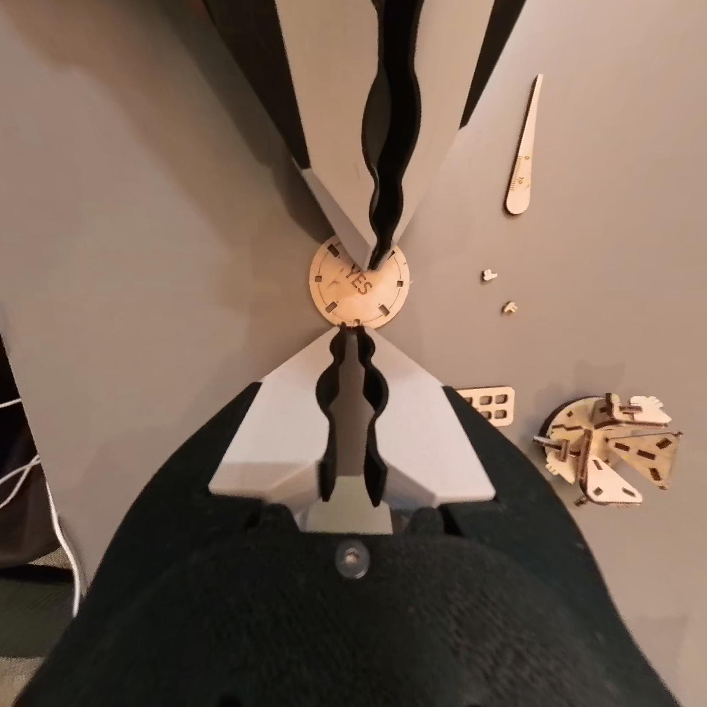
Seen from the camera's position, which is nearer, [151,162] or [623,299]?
[151,162]

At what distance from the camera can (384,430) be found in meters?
0.078

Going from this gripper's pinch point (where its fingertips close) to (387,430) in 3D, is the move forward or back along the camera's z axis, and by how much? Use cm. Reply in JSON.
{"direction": "back", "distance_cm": 7.4}

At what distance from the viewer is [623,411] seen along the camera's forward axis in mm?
154

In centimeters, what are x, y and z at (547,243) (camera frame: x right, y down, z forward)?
(10.4, -5.9, 15.9)

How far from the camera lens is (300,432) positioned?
78 mm

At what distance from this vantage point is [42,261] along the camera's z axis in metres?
0.152

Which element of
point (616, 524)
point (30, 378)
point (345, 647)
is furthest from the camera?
point (616, 524)

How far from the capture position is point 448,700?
0.037m

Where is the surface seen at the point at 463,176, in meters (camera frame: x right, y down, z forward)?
(0.056, -0.089, 0.150)

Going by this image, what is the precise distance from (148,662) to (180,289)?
6.06 inches

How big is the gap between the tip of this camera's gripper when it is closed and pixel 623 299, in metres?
0.153

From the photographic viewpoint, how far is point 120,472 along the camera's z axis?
0.592ft

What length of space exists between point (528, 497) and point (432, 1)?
0.398 ft

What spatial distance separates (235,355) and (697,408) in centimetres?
28.2

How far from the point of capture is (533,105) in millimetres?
140

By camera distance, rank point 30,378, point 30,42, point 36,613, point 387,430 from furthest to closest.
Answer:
point 36,613 → point 30,378 → point 30,42 → point 387,430

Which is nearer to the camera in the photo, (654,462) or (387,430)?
(387,430)

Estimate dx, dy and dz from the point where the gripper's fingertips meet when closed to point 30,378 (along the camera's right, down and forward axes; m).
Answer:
(-0.180, 0.028, 0.012)

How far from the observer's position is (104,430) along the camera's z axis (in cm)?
17.4

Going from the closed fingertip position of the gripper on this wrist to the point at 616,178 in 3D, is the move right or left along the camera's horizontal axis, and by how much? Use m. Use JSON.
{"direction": "right", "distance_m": 0.135}

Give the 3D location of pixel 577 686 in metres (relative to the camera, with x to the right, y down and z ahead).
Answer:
(0.029, 0.043, 0.038)

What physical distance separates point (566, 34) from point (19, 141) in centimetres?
26.0

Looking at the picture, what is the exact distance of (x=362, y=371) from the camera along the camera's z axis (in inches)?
6.76

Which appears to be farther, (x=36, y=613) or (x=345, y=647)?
(x=36, y=613)

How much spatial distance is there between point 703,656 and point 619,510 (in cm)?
16.7

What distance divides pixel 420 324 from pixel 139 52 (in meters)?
0.182
